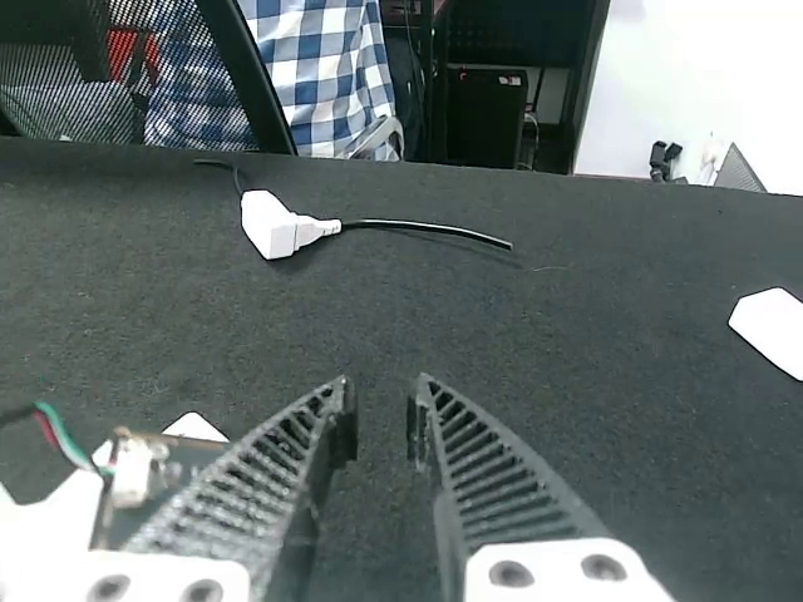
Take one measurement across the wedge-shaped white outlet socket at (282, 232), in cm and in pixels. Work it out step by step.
Physical size ≈ 3.5 cm
Edge pixels: (271, 260), (291, 210)
Size in the image = sqrt((291 - 271)^2 + (260 - 210)^2) = 54 px
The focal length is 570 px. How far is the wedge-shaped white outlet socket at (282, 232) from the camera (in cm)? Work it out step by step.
Depth = focal length * physical size / size in the image = 570 * 3.5 / 54 = 36.9 cm
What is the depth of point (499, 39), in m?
1.543
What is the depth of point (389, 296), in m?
0.329
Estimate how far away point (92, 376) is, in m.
0.293
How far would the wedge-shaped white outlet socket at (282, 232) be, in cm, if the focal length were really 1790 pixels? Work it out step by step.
Depth = focal length * physical size / size in the image = 1790 * 3.5 / 54 = 116.0 cm
